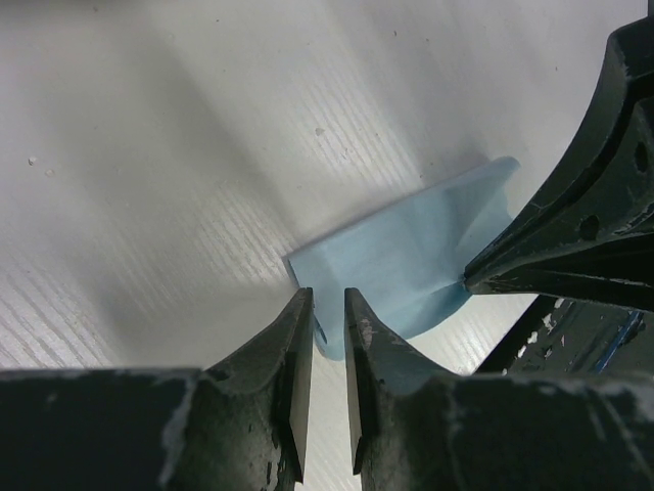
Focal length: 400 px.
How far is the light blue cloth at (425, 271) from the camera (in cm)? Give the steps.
True size ≈ 6.4 cm
Edges: (396, 203), (445, 317)
Size in pixels = √((445 - 396)² + (317 - 203)²) = 124 px
Distance = focal length · true size / size in pixels = 400 · 6.4 / 124 = 20.6 cm
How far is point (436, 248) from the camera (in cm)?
20.3
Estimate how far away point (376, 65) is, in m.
0.192
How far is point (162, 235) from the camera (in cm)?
14.6
